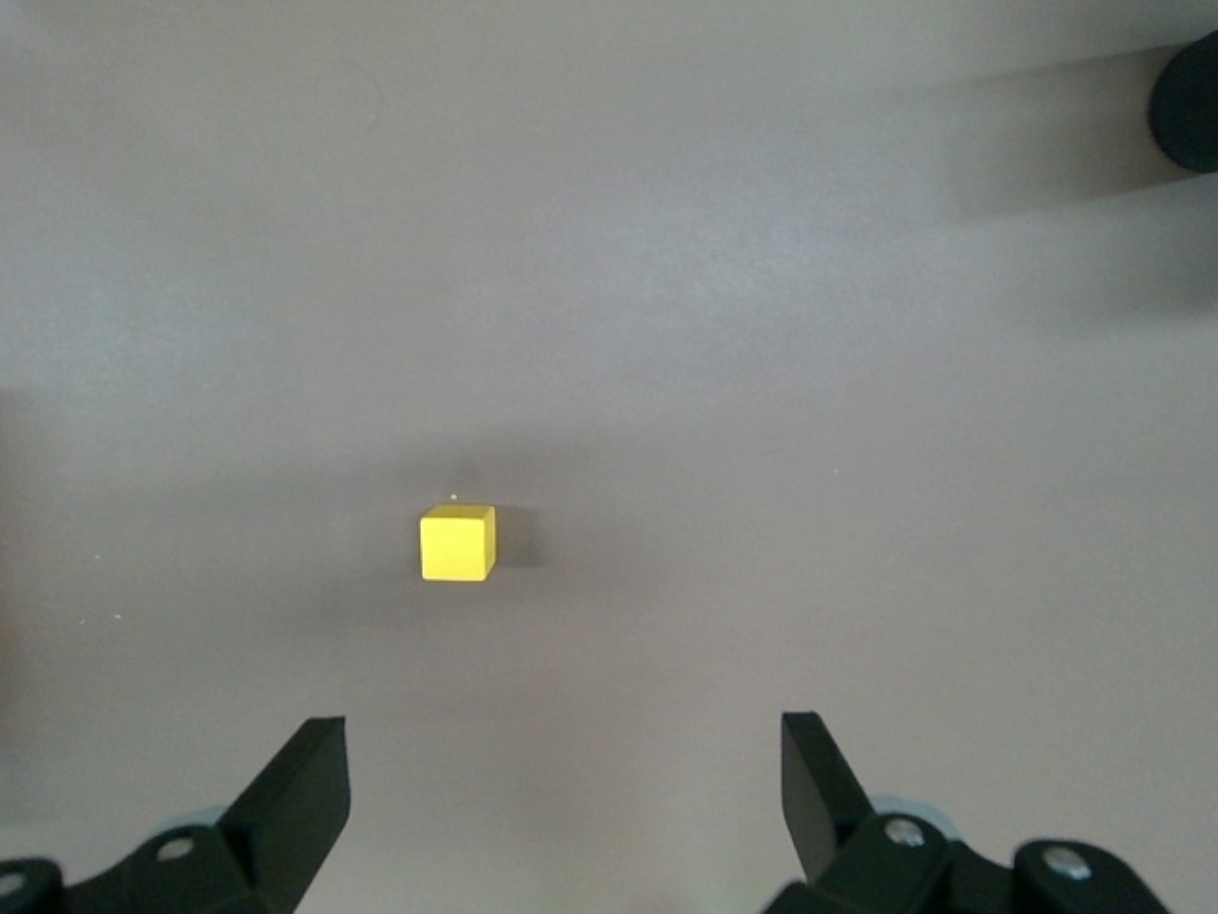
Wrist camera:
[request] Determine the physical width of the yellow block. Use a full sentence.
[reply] In reality, the yellow block is 5.6 centimetres wide.
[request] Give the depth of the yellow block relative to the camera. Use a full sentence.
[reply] The distance between the camera and the yellow block comes out to 55.3 centimetres.
